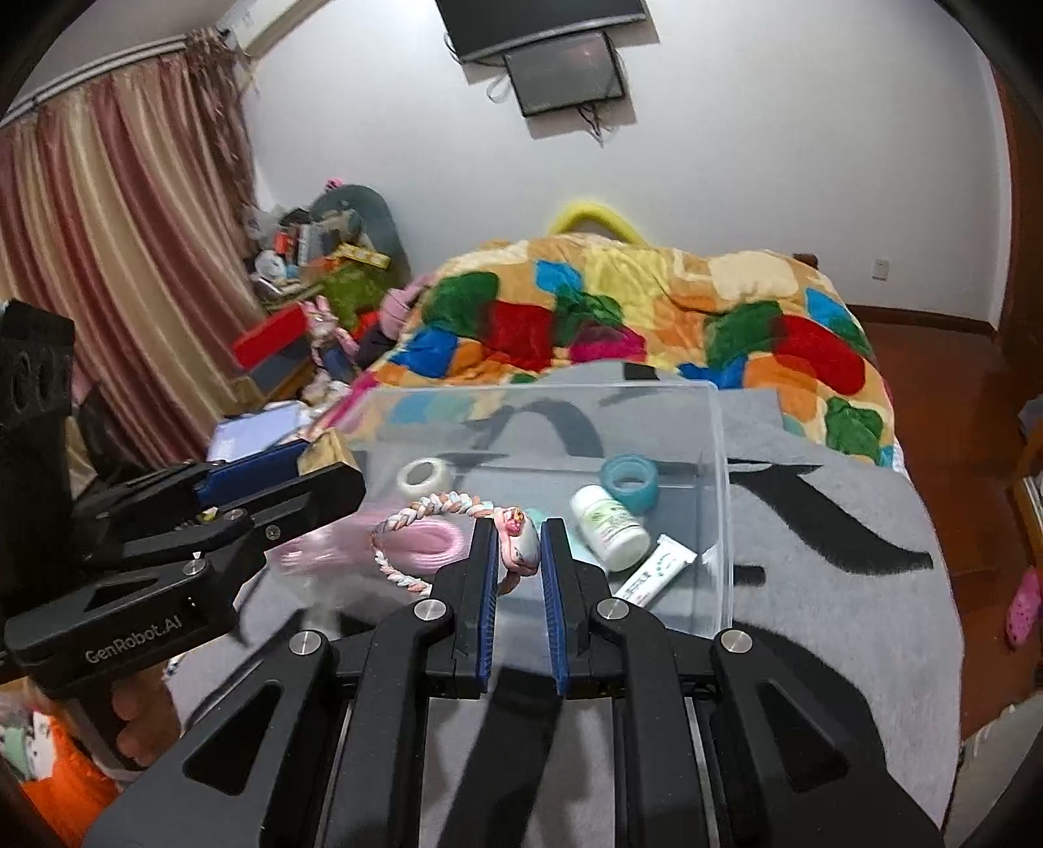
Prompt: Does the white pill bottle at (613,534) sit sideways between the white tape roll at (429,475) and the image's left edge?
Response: No

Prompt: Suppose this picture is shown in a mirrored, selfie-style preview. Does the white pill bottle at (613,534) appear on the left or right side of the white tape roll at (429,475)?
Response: Left

